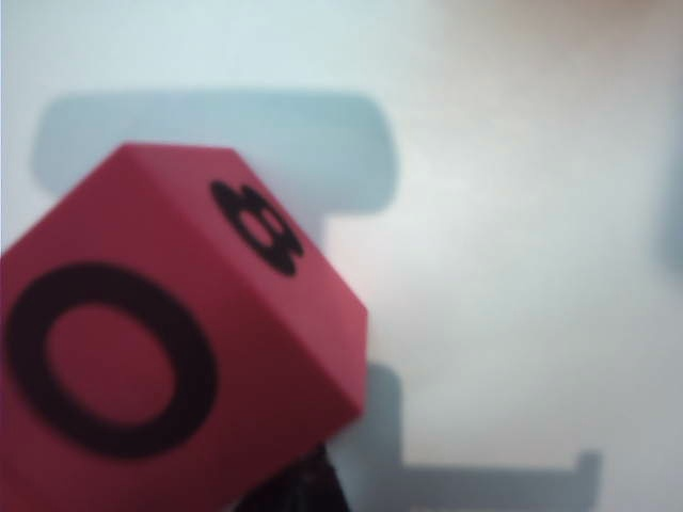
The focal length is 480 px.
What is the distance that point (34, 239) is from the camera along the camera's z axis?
75mm

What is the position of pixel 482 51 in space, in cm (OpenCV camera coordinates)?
(3.2, -4.9, 11.7)

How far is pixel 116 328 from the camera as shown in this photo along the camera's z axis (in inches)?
3.05

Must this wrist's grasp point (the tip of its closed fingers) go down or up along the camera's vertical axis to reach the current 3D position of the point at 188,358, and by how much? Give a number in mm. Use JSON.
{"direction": "up", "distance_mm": 22}

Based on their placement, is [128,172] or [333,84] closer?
[128,172]

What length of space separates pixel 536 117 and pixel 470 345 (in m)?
0.061

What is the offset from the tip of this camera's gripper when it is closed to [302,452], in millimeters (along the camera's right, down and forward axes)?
(1, -6, -15)

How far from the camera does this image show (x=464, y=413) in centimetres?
13.8

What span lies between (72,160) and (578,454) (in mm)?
161

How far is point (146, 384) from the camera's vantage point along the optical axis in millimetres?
79

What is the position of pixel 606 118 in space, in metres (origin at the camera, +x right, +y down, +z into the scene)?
(0.062, -0.034, 0.119)

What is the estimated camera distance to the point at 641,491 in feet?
0.462

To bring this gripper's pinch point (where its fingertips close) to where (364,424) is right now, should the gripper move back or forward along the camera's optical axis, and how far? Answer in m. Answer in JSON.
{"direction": "forward", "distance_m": 0.045}

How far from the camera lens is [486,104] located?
0.392 feet

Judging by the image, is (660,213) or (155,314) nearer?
(155,314)

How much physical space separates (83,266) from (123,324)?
1.1 centimetres

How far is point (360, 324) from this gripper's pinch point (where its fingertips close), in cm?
3.1

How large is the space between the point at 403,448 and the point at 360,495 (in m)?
0.020

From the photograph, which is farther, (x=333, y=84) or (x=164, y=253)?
(x=333, y=84)

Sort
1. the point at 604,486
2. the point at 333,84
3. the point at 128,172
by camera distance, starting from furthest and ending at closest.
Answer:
the point at 604,486
the point at 333,84
the point at 128,172

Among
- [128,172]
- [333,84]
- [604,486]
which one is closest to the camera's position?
[128,172]

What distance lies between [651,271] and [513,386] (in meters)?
0.047

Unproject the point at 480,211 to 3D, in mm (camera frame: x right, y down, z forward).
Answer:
(34, -12, 125)

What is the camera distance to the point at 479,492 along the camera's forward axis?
0.469 feet

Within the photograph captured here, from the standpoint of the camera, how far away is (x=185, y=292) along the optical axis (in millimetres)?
76

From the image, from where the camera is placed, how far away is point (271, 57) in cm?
11.9

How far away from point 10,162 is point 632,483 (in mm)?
194
